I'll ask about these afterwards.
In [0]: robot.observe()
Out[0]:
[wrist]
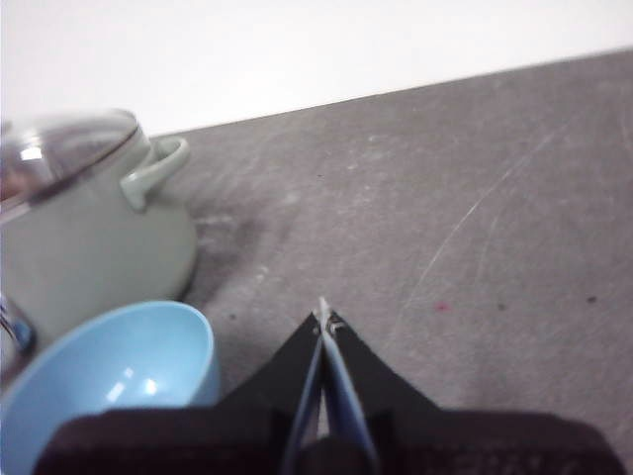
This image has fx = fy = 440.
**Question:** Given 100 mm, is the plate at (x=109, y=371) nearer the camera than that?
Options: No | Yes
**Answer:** No

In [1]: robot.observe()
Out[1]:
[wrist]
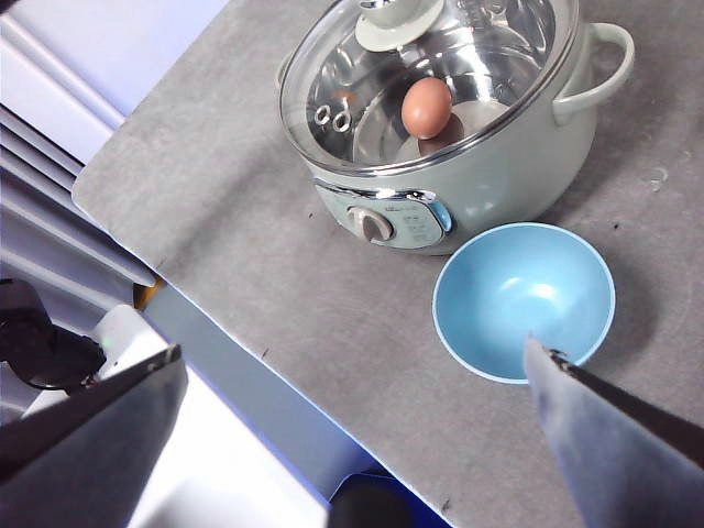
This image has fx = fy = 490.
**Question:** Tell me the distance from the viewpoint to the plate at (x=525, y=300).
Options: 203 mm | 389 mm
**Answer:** 389 mm

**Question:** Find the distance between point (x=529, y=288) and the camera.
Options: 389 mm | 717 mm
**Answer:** 389 mm

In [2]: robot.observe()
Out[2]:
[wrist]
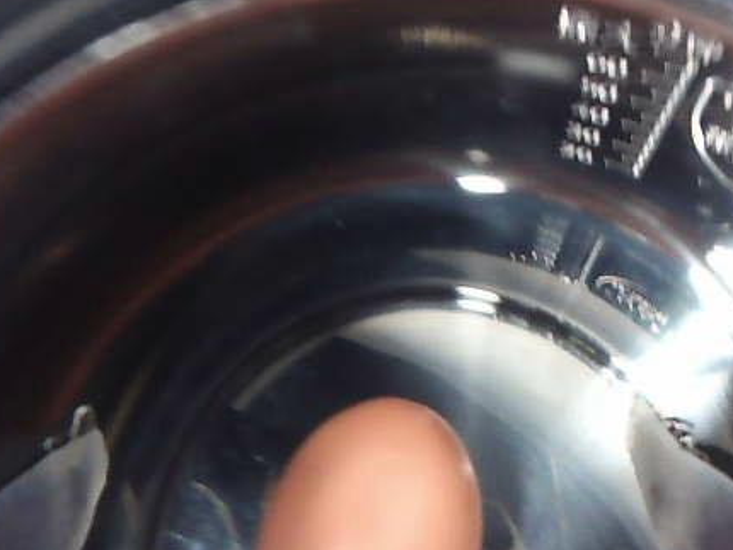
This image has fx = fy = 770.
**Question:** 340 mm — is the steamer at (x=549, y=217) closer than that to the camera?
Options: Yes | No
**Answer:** Yes

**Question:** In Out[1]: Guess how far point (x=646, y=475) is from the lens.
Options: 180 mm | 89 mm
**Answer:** 89 mm

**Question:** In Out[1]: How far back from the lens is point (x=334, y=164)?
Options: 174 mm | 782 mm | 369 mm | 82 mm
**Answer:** 369 mm

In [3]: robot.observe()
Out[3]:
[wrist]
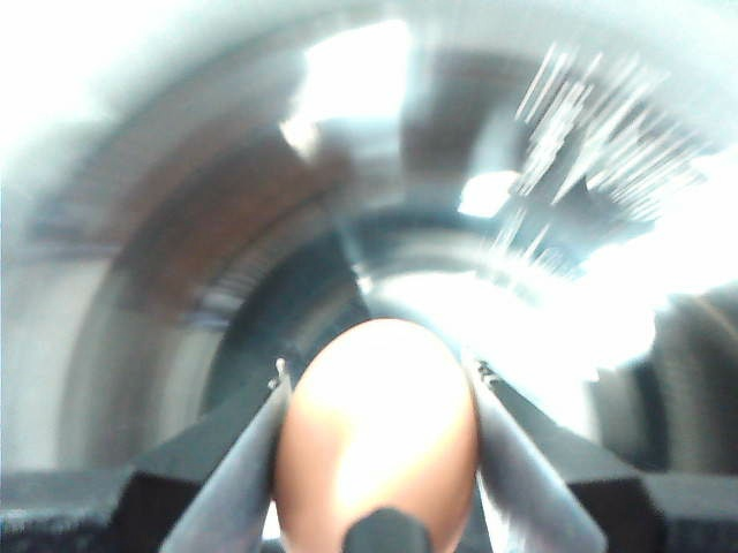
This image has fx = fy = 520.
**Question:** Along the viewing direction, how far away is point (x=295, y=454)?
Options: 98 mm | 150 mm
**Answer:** 98 mm

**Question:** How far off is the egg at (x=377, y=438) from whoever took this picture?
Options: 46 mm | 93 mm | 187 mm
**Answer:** 93 mm

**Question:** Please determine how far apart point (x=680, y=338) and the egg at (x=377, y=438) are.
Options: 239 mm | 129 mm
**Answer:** 129 mm

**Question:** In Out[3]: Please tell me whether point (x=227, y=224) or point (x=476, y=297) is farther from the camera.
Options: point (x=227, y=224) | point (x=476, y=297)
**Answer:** point (x=476, y=297)

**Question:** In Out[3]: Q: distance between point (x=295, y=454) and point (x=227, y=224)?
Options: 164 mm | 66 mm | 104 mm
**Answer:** 104 mm

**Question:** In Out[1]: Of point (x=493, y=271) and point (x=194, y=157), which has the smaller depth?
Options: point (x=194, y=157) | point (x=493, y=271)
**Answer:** point (x=493, y=271)

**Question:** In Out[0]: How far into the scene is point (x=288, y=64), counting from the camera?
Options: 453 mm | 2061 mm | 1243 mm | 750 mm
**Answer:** 750 mm

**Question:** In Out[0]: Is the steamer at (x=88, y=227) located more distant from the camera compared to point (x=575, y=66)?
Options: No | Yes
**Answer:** No

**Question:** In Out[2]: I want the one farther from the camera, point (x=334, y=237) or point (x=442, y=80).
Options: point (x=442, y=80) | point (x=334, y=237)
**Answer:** point (x=334, y=237)

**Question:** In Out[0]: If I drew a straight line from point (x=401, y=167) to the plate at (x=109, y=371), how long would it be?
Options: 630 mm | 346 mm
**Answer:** 346 mm

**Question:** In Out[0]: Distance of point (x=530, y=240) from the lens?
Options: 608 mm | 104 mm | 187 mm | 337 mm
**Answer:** 337 mm

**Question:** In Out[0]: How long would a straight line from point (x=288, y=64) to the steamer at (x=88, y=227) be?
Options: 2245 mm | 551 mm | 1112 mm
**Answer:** 551 mm

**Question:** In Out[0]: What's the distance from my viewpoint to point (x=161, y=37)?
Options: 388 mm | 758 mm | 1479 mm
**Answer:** 758 mm

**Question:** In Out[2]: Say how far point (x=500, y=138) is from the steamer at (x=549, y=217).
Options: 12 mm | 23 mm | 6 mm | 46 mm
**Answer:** 23 mm

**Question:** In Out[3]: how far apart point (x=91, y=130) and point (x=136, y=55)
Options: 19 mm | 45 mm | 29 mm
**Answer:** 29 mm

